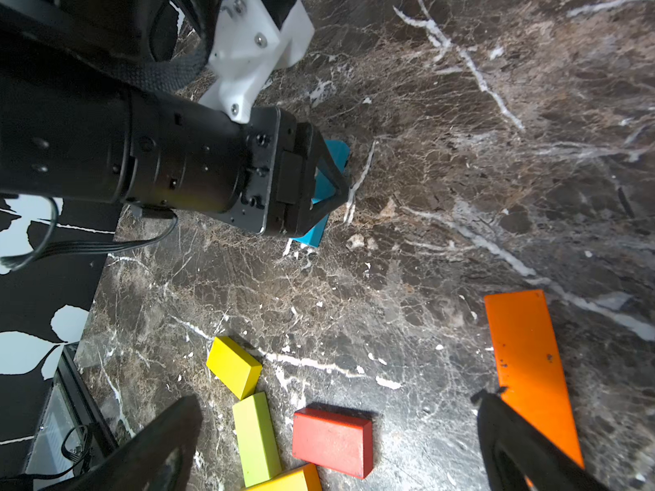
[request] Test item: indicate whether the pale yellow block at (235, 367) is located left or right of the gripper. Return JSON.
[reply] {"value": "left"}
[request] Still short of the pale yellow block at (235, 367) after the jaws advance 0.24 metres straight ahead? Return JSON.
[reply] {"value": false}
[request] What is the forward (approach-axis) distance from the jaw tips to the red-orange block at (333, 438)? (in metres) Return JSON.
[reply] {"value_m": 0.056}
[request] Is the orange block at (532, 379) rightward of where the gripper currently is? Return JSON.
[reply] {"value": true}
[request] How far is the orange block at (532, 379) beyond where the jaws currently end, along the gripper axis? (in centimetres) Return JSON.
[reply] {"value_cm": 3.8}
